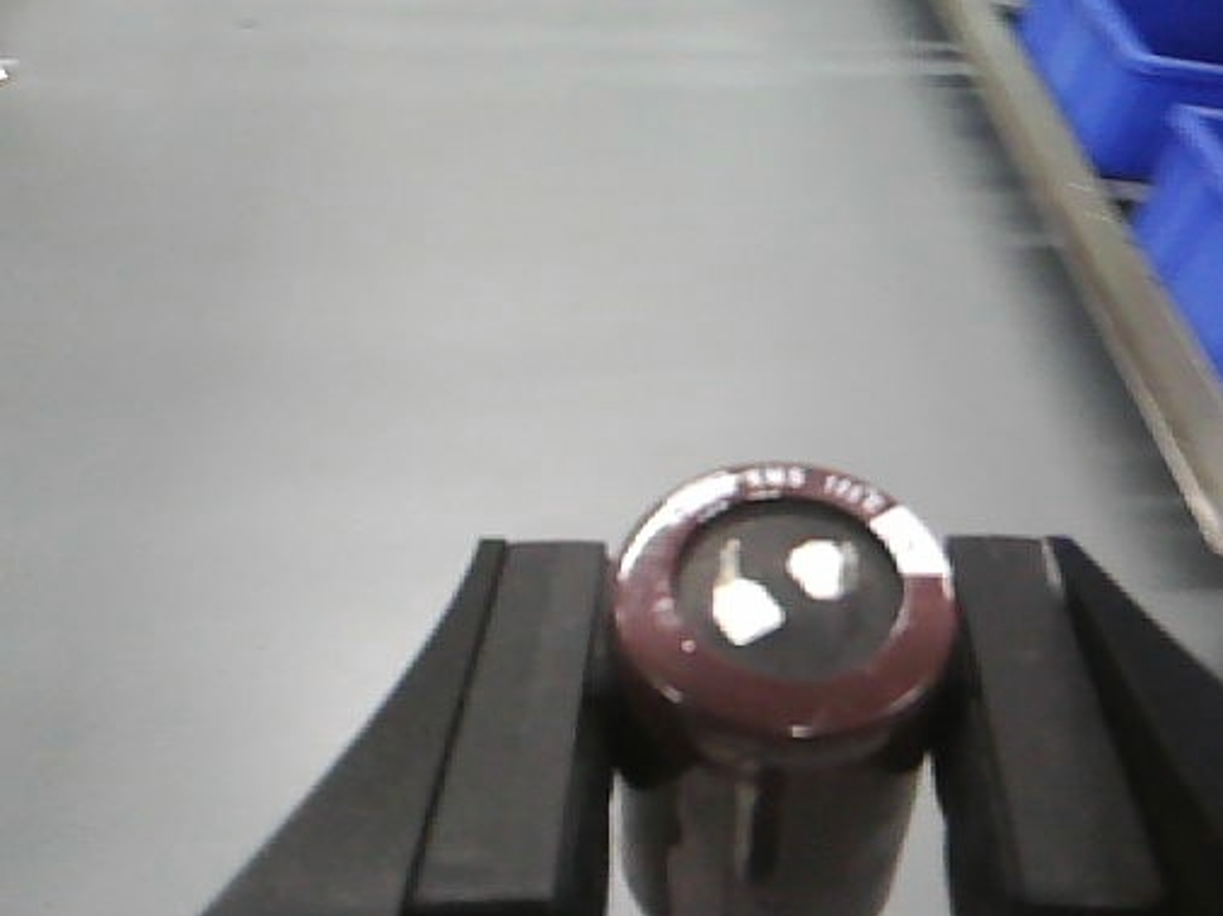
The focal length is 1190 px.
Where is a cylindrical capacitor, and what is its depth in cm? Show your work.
Location: (781, 607)
Endpoints: (624, 692), (931, 692)
Apparent span = 931 - 624 = 307 px
True span ≈ 2.7 cm
Distance = focal length * true span / apparent span = 1190 * 2.7 / 307 = 10.5 cm
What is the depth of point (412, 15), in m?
2.201
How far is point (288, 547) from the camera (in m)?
1.336
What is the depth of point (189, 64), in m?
2.014
